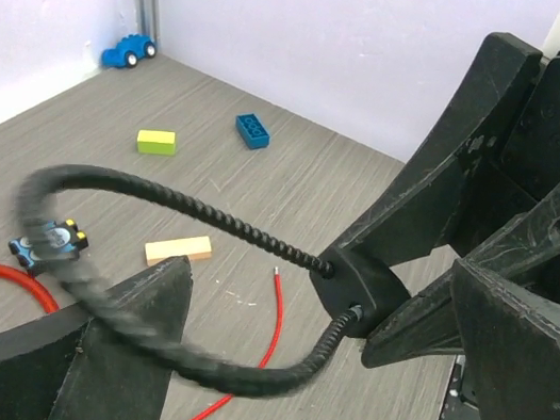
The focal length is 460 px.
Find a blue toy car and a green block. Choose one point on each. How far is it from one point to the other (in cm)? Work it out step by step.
Blue toy car: pixel (135, 47), depth: about 82.6 cm
Green block: pixel (154, 140), depth: about 66.5 cm
Offset across the image: about 21.6 cm
Depth offset = 82.6 - 66.5 = 16.1 cm
Distance = sqrt(offset across the image^2 + depth offset^2) = sqrt(21.6^2 + 16.1^2) = 26.9 cm
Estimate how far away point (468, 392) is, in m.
0.509
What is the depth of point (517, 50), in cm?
16.8
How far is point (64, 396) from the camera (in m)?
0.077
